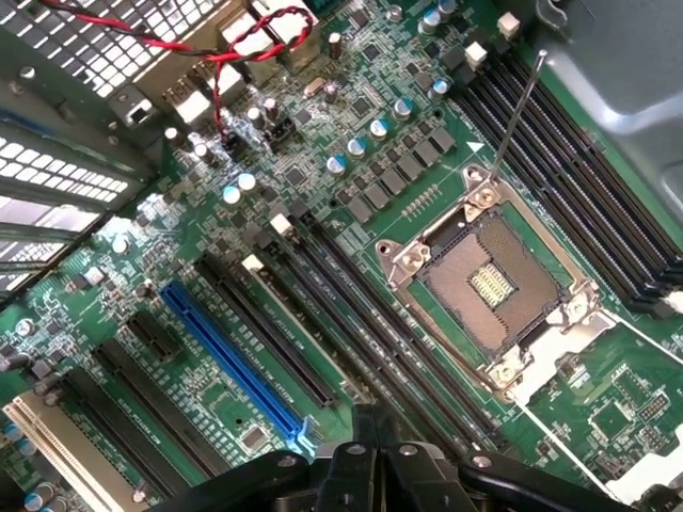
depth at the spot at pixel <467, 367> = 8 in.
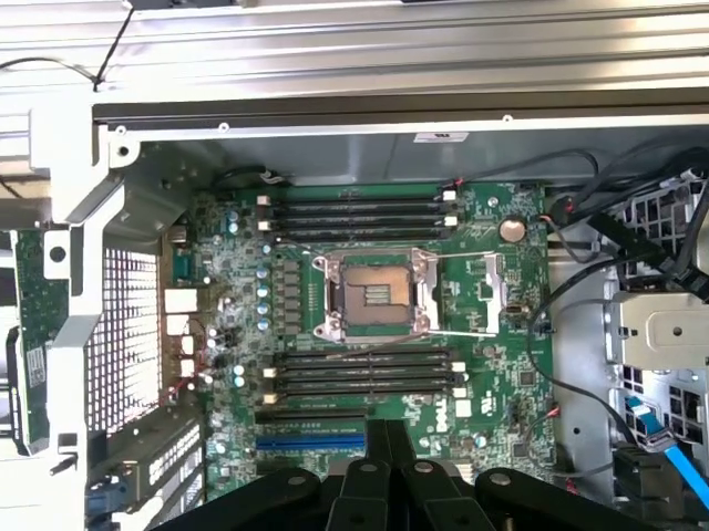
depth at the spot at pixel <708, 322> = 11 in.
